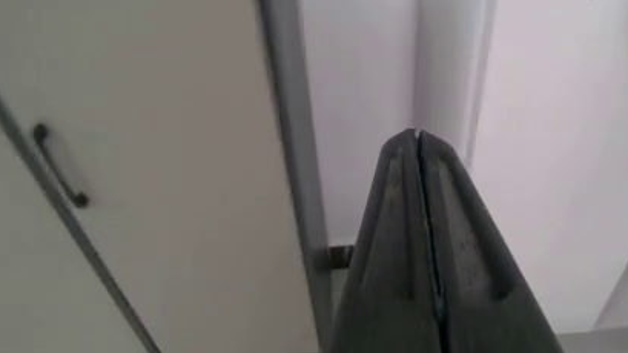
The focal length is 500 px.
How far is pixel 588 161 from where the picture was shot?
0.475m

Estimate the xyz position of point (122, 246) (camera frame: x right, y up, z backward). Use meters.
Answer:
(-0.203, -0.075, -0.566)

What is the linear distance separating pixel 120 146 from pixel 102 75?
73 mm

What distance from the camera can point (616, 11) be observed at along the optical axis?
0.369 metres

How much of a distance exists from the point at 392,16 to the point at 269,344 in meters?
0.485

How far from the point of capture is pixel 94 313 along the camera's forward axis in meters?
0.657

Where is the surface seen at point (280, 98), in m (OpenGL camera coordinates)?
(-0.027, 0.066, -0.434)

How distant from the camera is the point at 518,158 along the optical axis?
0.476 m

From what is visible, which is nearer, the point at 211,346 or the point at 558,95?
the point at 558,95

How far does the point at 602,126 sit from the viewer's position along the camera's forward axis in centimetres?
44.5

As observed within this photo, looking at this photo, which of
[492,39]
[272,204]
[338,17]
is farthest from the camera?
[338,17]

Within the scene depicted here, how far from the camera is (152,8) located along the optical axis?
15.01 inches

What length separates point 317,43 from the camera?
68.5 centimetres

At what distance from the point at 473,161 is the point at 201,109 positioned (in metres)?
0.260

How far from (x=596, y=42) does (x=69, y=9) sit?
40.9cm

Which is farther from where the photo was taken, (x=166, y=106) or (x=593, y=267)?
(x=593, y=267)

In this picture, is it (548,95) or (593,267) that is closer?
(548,95)

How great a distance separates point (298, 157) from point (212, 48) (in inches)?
5.53

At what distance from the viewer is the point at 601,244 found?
56.6cm

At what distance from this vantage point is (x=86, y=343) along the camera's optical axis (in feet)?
2.309

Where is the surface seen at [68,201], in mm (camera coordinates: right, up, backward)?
(-236, -25, -518)

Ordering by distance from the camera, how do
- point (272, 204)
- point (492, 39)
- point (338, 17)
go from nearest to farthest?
point (492, 39) → point (272, 204) → point (338, 17)

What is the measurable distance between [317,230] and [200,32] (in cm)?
38.5
